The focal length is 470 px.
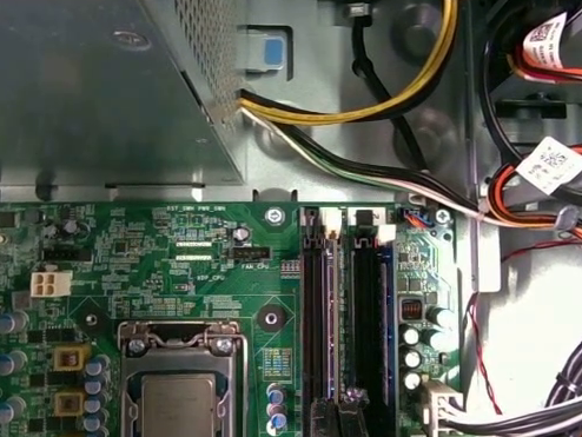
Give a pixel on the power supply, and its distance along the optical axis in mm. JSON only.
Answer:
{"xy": [51, 78], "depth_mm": 91}

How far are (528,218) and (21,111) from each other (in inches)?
6.88

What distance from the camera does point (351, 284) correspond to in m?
0.192

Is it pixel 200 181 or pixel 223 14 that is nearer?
pixel 223 14

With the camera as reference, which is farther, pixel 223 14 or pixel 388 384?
pixel 388 384

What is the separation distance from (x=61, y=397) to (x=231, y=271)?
0.277ft

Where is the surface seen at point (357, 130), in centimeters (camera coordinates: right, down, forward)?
(3.1, -4.1, 21.6)

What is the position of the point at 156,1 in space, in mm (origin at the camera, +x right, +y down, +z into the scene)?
(-20, -32, 69)

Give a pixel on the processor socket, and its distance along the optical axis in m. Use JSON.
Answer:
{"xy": [176, 408], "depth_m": 0.188}

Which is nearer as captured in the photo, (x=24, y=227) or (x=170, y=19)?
(x=170, y=19)

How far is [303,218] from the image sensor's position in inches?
7.88

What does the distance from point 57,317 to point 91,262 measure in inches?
1.06

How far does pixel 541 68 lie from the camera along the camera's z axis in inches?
6.02

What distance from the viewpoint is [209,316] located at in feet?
0.647

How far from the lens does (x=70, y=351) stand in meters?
0.189

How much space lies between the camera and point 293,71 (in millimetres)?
220

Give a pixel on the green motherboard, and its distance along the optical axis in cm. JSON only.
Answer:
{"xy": [204, 253], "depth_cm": 20.0}

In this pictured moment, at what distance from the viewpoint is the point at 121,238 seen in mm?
201

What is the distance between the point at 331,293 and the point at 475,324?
70 millimetres

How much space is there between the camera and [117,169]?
17.5 cm
